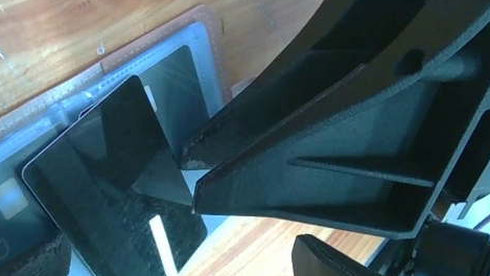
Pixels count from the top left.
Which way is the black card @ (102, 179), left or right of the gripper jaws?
left
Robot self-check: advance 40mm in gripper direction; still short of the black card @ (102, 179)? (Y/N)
N
